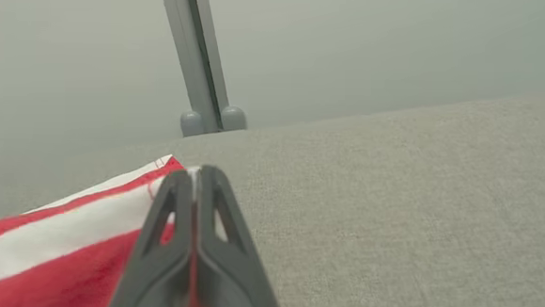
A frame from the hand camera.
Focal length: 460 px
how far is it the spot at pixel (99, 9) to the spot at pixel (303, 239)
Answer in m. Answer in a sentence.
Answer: The distance from the spot at pixel (99, 9) to the spot at pixel (303, 239) is 0.553 metres.
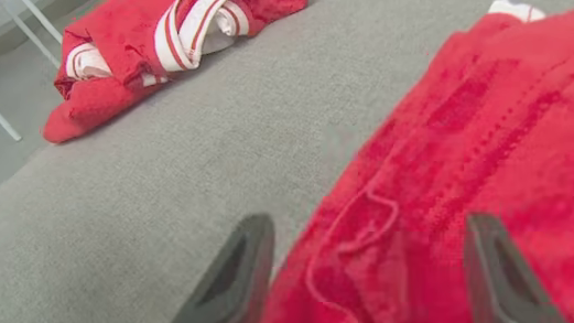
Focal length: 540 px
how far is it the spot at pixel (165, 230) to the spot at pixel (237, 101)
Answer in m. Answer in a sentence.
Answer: The distance from the spot at pixel (165, 230) to the spot at pixel (237, 101) is 0.097 metres.
